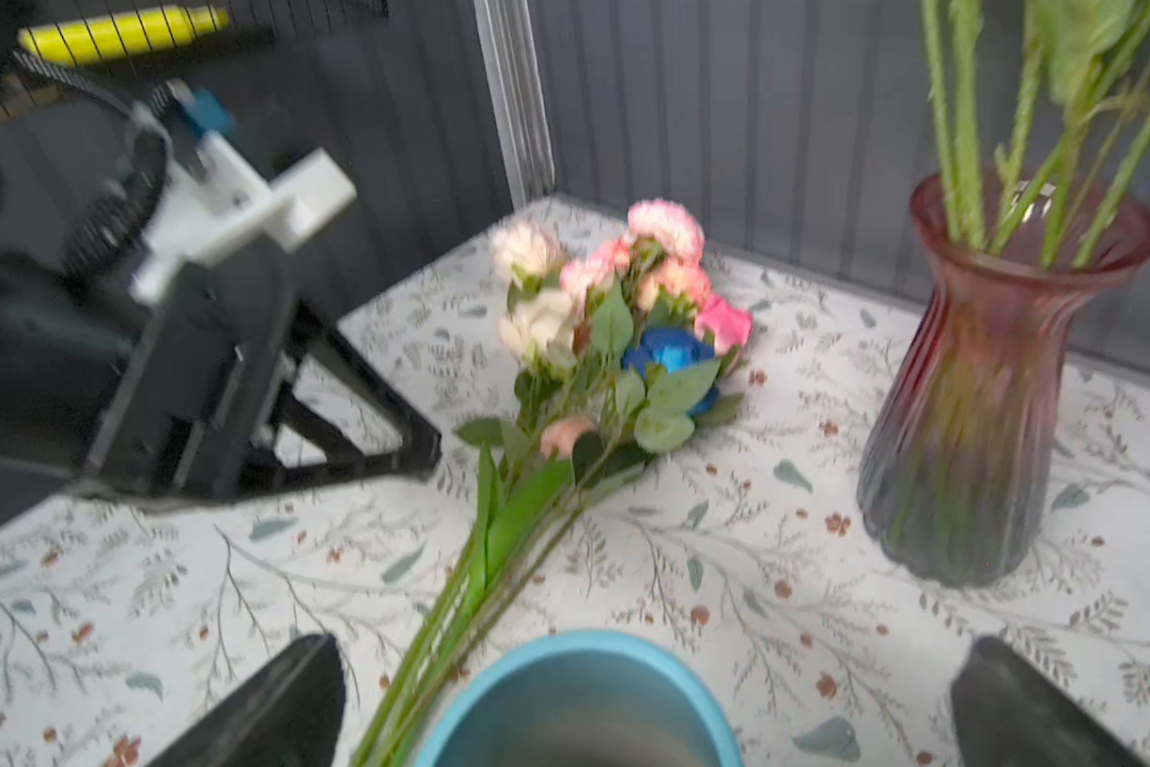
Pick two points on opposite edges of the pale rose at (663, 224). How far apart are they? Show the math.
Actual size ≈ 7.4 cm
Edges: (631, 207), (703, 246)
Size in pixels = √((703 - 631)² + (246 - 207)²) = 82 px
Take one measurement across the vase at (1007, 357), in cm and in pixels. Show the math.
Actual size ≈ 20.5 cm
Edges: (965, 585), (1037, 203)
Size in pixels = √((1037 - 965)² + (585 - 203)²) = 389 px
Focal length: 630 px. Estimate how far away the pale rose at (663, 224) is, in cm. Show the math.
Depth = focal length · actual size / size in pixels = 630 · 7.4 / 82 = 56.9 cm
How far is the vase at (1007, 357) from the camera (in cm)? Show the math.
Depth = focal length · actual size / size in pixels = 630 · 20.5 / 389 = 33.2 cm
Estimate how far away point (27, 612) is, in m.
0.414
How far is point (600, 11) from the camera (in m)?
0.687
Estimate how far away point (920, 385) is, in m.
0.342
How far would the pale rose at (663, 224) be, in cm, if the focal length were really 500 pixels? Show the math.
Depth = focal length · actual size / size in pixels = 500 · 7.4 / 82 = 45.1 cm
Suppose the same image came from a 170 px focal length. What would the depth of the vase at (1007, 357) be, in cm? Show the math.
Depth = focal length · actual size / size in pixels = 170 · 20.5 / 389 = 9.0 cm
